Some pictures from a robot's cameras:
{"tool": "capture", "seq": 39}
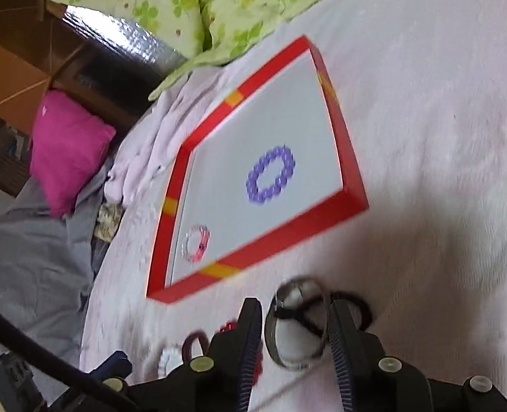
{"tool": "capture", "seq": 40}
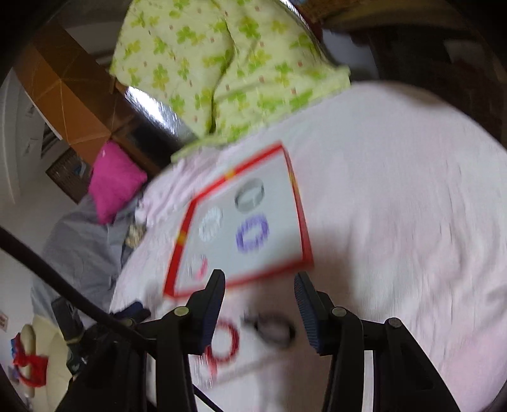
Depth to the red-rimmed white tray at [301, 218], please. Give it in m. 0.251 m
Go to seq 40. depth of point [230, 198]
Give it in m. 0.401 m
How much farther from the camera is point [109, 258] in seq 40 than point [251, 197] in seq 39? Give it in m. 0.411 m
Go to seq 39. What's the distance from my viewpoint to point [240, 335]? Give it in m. 0.095 m
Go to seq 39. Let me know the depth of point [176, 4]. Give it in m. 0.738 m
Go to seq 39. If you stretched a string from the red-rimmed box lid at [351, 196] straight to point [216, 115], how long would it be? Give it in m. 0.315 m
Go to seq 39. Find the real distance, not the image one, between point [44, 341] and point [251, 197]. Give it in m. 0.817 m
